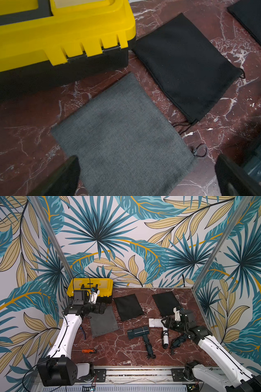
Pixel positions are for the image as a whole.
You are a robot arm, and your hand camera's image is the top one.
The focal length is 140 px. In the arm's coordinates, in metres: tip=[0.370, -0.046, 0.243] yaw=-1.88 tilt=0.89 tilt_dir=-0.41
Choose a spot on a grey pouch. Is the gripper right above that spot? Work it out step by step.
Grey pouch: at (121, 136)
Going straight down, the gripper lands at: (135, 150)
Gap right in the picture ~ -0.031 m
Gap up in the picture ~ 0.027 m
Picture right, in the arm's axes = (cos(yaw), sin(yaw)) = (cos(-1.88), sin(-1.88)) = (-0.304, -0.953)
Picture up, in the arm's axes = (-sin(yaw), cos(yaw)) = (0.953, -0.304)
Move = gap right * picture right + gap up * picture up = -0.031 * (-0.304, -0.953) + 0.027 * (0.953, -0.304) = (0.035, 0.021) m
Goal = tip + move = (0.370, -0.046) + (0.035, 0.021) = (0.405, -0.025) m
Length of the move = sqrt(0.035**2 + 0.021**2) = 0.041 m
Lined up (within 0.02 m)? 0.041 >= 0.02, so no
